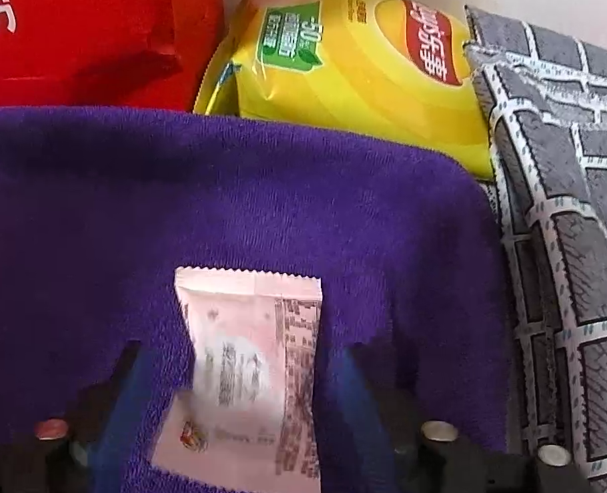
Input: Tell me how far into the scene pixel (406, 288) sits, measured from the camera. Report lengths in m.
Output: 0.147m
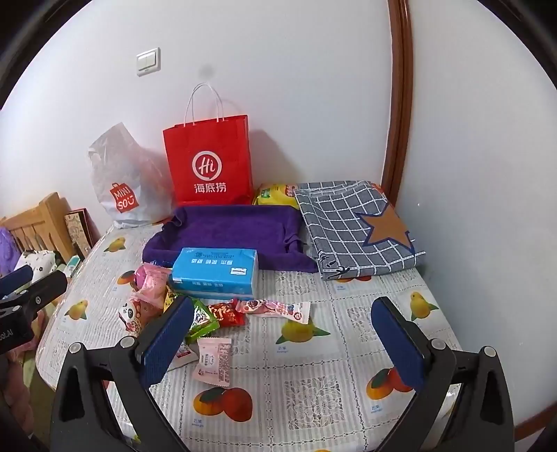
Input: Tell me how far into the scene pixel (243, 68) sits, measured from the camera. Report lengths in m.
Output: 0.473m
